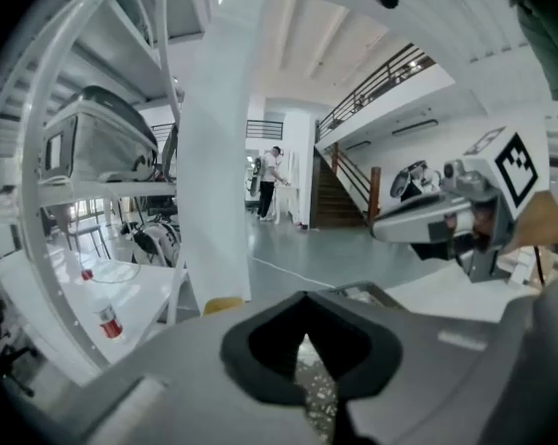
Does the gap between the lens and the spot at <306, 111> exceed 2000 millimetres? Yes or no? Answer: Yes
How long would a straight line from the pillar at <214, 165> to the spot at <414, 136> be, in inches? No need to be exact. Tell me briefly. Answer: distance from the pillar at <214, 165> to the spot at <414, 136> is roughly 152 inches
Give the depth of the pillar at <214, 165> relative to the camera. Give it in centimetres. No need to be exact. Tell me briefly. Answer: The pillar at <214, 165> has a depth from the camera of 47 centimetres.
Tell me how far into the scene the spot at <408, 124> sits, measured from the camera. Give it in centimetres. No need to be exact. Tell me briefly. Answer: Measured from the camera, the spot at <408, 124> is 214 centimetres away.
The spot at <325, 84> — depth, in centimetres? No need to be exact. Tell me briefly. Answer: Looking through the camera, the spot at <325, 84> is about 357 centimetres away.
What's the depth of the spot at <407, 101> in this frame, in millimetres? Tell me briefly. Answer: The camera sees the spot at <407, 101> at a depth of 1475 millimetres.
